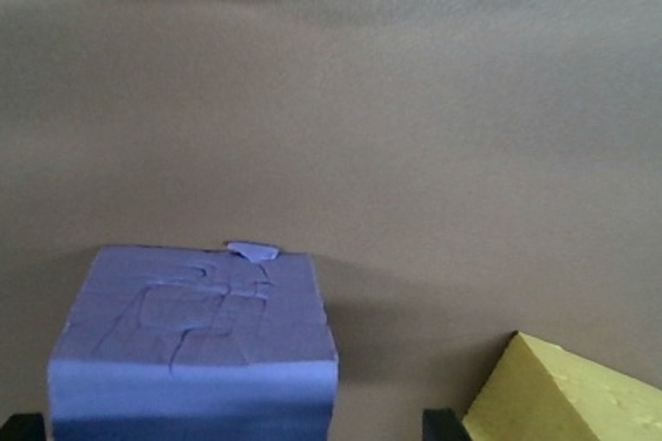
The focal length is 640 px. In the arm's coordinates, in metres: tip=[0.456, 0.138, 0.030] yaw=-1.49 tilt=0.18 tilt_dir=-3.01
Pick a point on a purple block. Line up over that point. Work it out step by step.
Purple block: at (192, 430)
Spot straight below the gripper: (236, 418)
Error right in the image ≈ -0.009 m
Error up in the image ≈ 0.014 m
Image right, in the arm's axes = (cos(yaw), sin(yaw)) = (cos(-1.49), sin(-1.49)) = (0.081, -0.997)
Image up, in the arm's axes = (-sin(yaw), cos(yaw)) = (0.997, 0.081)
Move = error right × image right + error up × image up = -0.009 × (0.081, -0.997) + 0.014 × (0.997, 0.081) = (0.013, 0.010) m
Target = tip + move = (0.456, 0.138) + (0.013, 0.010) = (0.469, 0.148) m
Distance to move = √(0.013² + 0.010²) = 0.016 m
Lined up already (within 0.02 m)? 0.016 < 0.02, so yes
